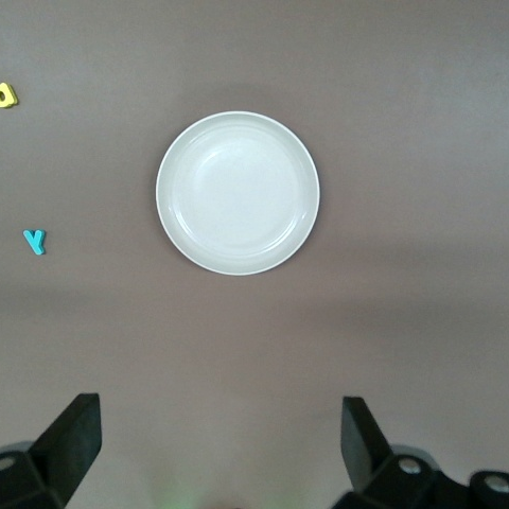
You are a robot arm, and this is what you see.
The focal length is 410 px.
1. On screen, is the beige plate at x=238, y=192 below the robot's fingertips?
no
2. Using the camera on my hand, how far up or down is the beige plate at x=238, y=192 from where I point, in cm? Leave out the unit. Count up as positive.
9.8
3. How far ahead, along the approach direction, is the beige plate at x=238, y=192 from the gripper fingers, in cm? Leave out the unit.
36.5
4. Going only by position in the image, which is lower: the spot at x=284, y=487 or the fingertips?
the spot at x=284, y=487
